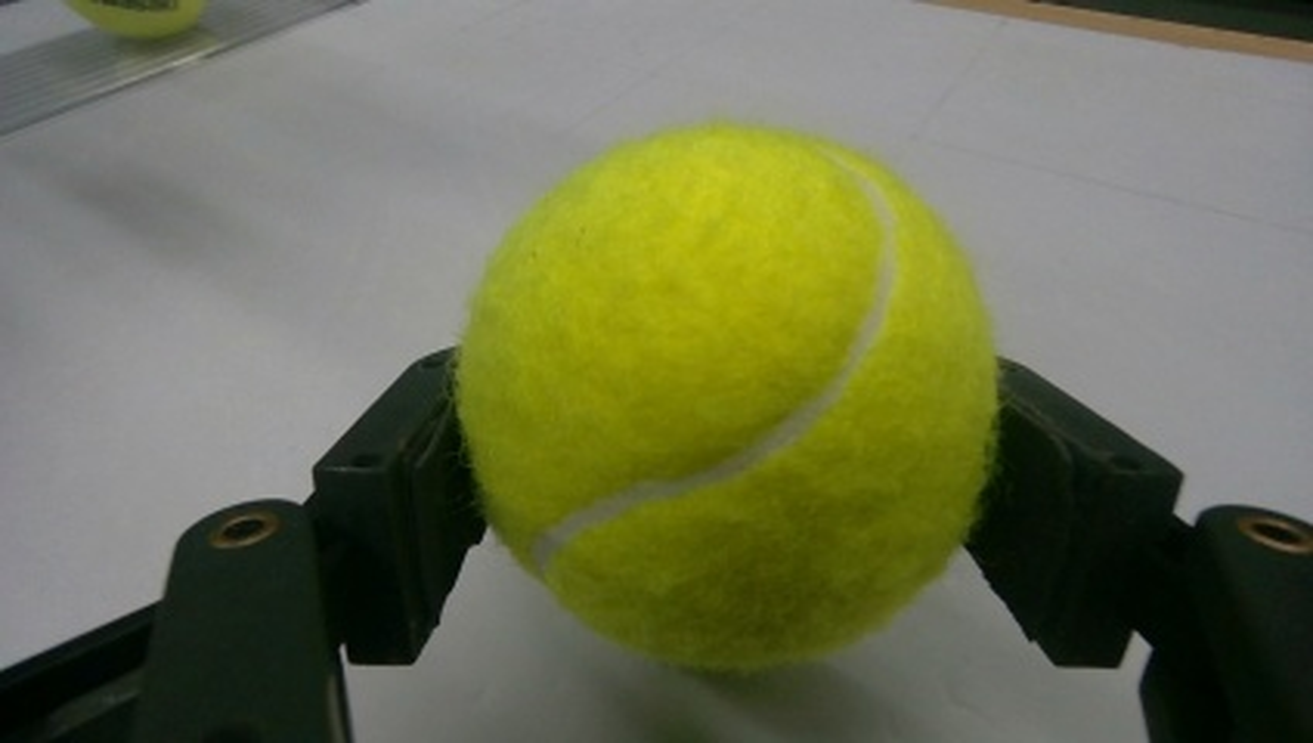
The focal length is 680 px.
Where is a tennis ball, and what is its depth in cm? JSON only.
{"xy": [726, 400], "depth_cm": 4.9}
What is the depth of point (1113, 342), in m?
0.179
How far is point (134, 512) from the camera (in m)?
0.148
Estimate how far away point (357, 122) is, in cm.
27.7
